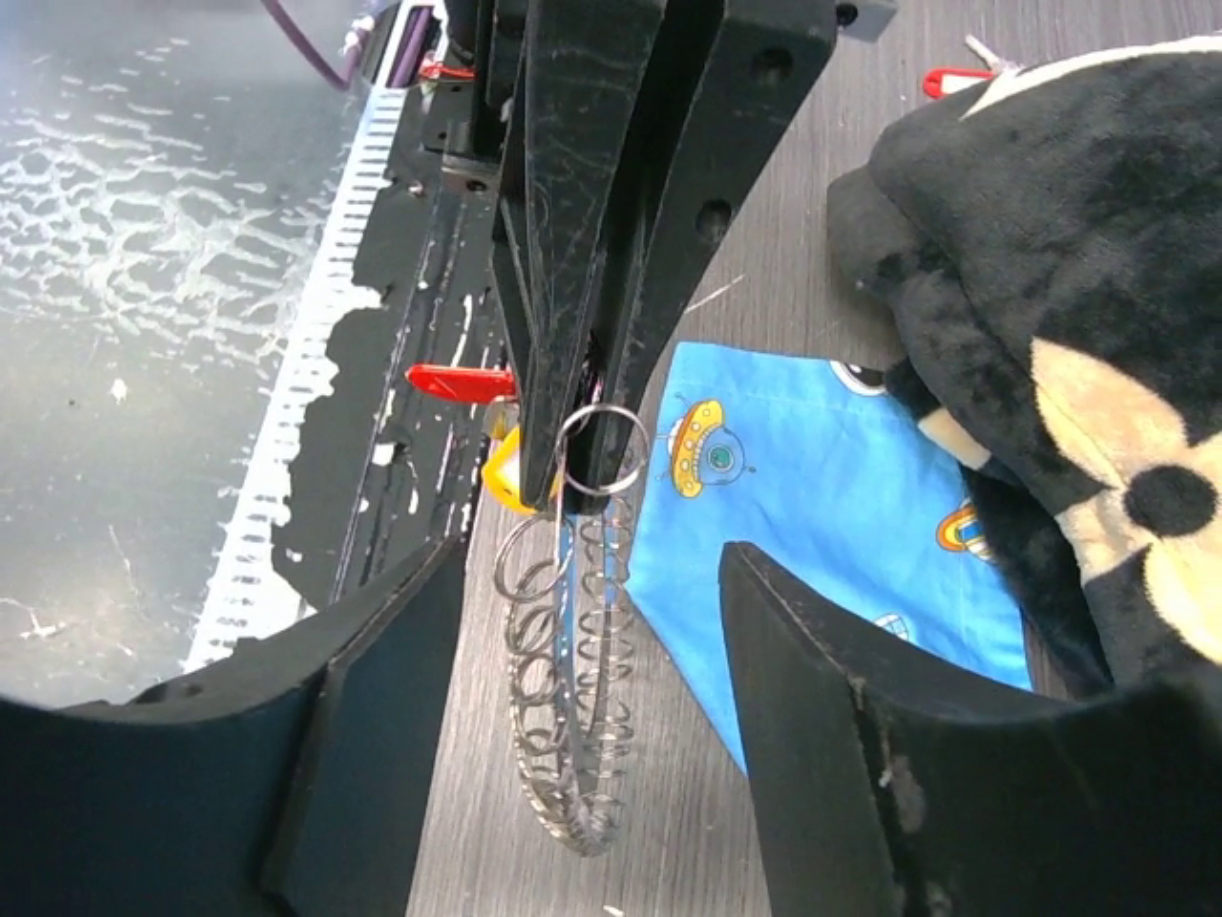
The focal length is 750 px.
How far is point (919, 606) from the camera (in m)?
0.355
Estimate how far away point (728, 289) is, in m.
0.433
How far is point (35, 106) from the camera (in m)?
0.520
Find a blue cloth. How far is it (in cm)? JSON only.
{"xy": [783, 453], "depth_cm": 38.9}
